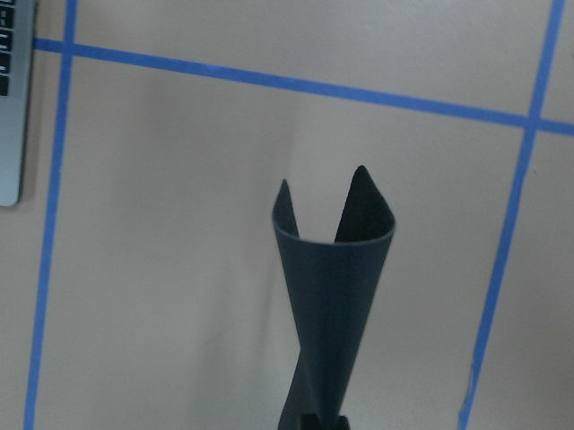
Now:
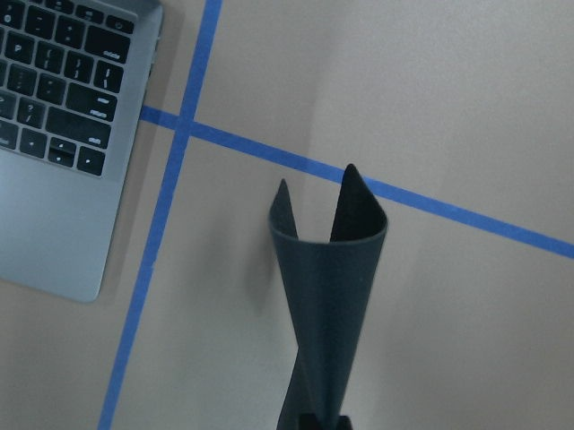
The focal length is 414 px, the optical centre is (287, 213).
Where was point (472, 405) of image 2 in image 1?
hidden
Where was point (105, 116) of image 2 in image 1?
[6, 47]
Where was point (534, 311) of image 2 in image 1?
[382, 161]
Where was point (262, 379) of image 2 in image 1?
[164, 260]
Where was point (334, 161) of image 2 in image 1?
[187, 57]
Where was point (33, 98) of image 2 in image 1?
out of view
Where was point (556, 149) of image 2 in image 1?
[363, 16]
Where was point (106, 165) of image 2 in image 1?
[11, 87]
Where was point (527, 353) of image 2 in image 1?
[388, 202]
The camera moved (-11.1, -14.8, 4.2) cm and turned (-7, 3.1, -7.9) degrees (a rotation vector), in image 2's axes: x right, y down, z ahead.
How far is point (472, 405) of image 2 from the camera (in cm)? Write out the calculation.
Match in image 1: hidden, so can't triangulate
Depth ≈ 32.3 cm
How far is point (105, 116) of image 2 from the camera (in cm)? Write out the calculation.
Match in image 1: (6, 47)
Lens distortion: small
Corrected for the turn = (6, 47) rotated by (7, -3.1, 7.9) degrees = (-16, -67)
Disparity in y = -67 - 116 = -183 px
Pixels from centre = -67 - 213 = -280 px
Depth = (focal length * move down - pixels from centre * move ahead) / disparity = (414 * (-14.8) - (-280) * 4.2) / (-183) = (-6127.2 - (-1176)) / (-183) = -4951.2 / (-183) = 27.1 cm
